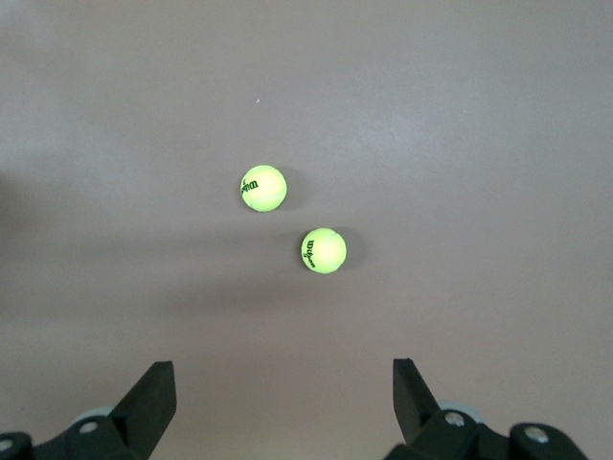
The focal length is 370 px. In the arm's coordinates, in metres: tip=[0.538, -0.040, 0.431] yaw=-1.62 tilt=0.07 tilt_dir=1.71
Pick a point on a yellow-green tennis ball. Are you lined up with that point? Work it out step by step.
Yellow-green tennis ball: at (324, 249)
Where the gripper would land: (315, 238)
Gap right in the picture ~ 0.012 m
Gap up in the picture ~ -0.014 m
Picture right, in the arm's axes = (cos(yaw), sin(yaw)) = (cos(-1.62), sin(-1.62)) = (-0.049, -0.999)
Picture up, in the arm's axes = (-sin(yaw), cos(yaw)) = (0.999, -0.049)
Move = gap right * picture right + gap up * picture up = 0.012 * (-0.049, -0.999) + (-0.014) * (0.999, -0.049) = (-0.015, -0.011) m
Target = tip + move = (0.538, -0.040) + (-0.015, -0.011) = (0.523, -0.051) m
Distance to move = sqrt((-0.015)**2 + (-0.011)**2) = 0.019 m
Lined up (within 0.02 m)? 0.019 < 0.02, so yes
